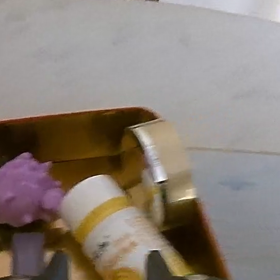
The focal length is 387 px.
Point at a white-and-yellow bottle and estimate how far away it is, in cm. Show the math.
Location: (120, 236)
Edges: (99, 275), (156, 228)
Size in the image = √((156 − 99)² + (275 − 228)²) = 74 px
Actual size ≈ 4.5 cm
Depth = focal length × actual size ÷ size in the image = 387 × 4.5 ÷ 74 = 23.5 cm
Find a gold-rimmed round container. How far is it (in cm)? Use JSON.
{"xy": [163, 164], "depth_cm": 22.9}
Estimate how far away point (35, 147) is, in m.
0.294
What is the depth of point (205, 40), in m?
0.493
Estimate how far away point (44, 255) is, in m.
0.266
